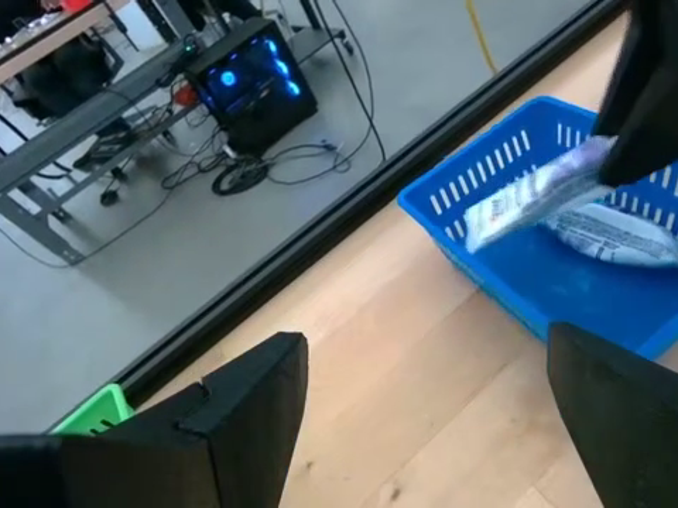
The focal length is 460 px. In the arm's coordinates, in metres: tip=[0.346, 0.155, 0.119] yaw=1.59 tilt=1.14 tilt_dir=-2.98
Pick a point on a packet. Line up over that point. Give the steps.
Packet: pixel (612, 234)
Spot straight below the gripper: (496, 498)
Offset right in the picture ≈ 0.082 m
Offset up in the picture ≈ 0.109 m
Picture right, in the arm's axes = (cos(yaw), sin(yaw)) = (cos(1.59), sin(1.59)) = (-0.019, 1.000)
Picture up, in the arm's axes = (-sin(yaw), cos(yaw)) = (-1.000, -0.019)
Move = offset right × picture right + offset up × picture up = 0.082 × (-0.019, 1.000) + 0.109 × (-1.000, -0.019) = (-0.111, 0.080) m
Target = tip + move = (0.346, 0.155) + (-0.111, 0.080) = (0.235, 0.235) m
Distance to move = √((-0.111)² + 0.080²) = 0.137 m
Lined up before the move (within 0.02 m)? 0.137 ≥ 0.02, so no
